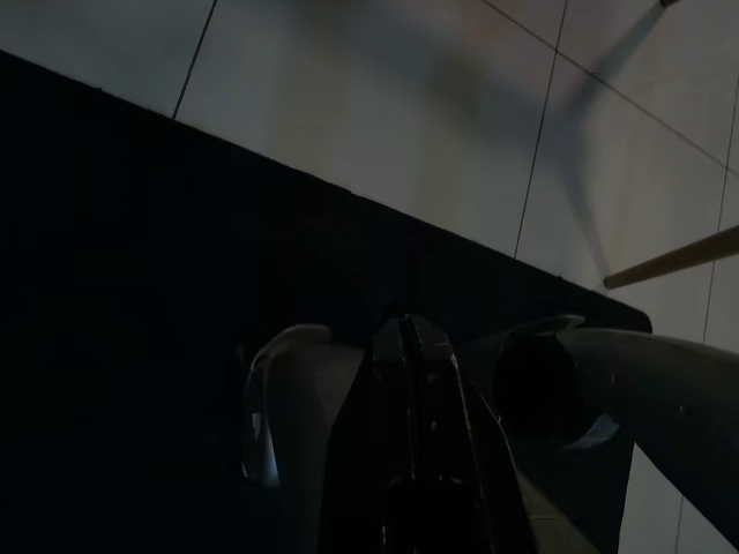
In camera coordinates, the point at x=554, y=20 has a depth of 35 inches.
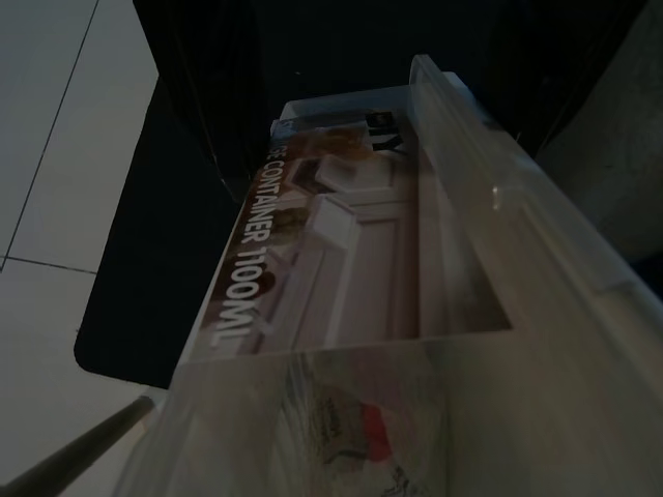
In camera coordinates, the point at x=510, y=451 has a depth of 3 inches.
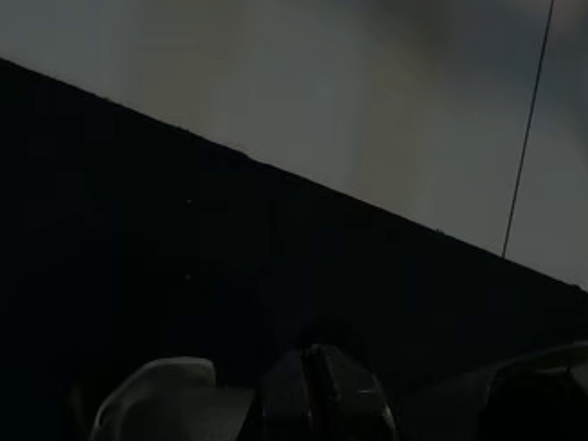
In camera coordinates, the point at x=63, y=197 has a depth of 20 inches.
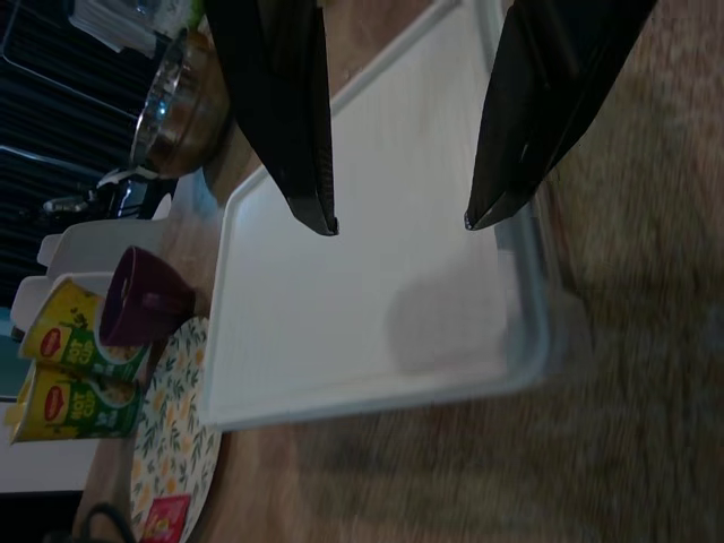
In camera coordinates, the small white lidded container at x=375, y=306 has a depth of 7 inches.
